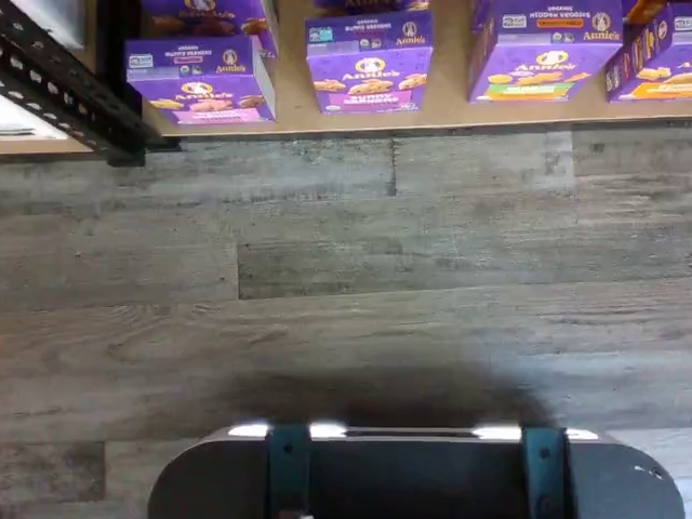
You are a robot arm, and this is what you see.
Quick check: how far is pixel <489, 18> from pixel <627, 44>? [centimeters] 20.3 centimeters
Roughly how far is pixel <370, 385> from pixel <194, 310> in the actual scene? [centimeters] 28.2 centimeters
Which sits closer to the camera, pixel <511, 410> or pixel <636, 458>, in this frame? pixel <636, 458>
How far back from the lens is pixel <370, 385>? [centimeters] 94.4 centimeters
